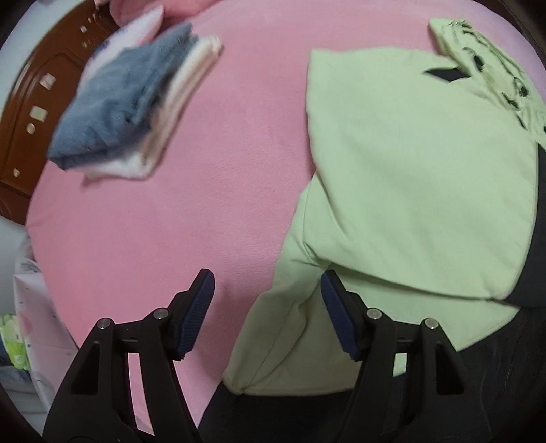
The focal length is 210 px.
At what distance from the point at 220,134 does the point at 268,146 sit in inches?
2.37

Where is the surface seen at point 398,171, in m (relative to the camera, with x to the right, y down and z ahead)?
(0.091, -0.036, 0.128)

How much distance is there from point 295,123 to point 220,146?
0.077 m

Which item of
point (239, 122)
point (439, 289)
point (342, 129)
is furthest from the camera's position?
point (239, 122)

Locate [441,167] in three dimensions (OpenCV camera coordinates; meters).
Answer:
(0.132, -0.042, 0.120)

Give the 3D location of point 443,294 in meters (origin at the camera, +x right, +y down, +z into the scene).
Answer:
(0.118, 0.050, 0.102)

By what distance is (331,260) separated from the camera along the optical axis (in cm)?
12.5

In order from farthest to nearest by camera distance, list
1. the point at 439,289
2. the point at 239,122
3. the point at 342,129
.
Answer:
the point at 239,122 → the point at 342,129 → the point at 439,289

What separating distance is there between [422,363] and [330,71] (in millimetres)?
242

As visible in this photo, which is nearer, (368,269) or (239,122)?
(368,269)

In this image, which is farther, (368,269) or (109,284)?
(109,284)

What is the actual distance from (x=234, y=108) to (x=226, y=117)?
0.57 inches

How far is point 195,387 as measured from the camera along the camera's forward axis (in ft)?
0.457

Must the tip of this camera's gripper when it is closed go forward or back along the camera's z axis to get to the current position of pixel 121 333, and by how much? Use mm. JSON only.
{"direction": "back", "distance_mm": 73}

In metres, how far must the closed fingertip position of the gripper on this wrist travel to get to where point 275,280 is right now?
0.012

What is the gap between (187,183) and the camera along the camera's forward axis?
19.8 cm

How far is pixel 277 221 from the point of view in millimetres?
159

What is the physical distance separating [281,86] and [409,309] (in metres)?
0.243

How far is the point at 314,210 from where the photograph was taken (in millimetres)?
136

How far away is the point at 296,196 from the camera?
0.524ft

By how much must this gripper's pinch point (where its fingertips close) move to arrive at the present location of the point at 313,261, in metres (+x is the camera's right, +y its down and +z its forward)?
(0.027, -0.009, 0.001)

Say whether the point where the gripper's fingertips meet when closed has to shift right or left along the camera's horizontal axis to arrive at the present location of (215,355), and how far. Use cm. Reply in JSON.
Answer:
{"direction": "left", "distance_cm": 4.7}

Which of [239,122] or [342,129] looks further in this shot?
[239,122]

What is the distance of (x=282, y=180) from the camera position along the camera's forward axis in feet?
0.547

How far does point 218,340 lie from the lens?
0.147 meters

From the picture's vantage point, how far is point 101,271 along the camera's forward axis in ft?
0.716

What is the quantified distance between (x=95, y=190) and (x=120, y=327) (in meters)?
0.355
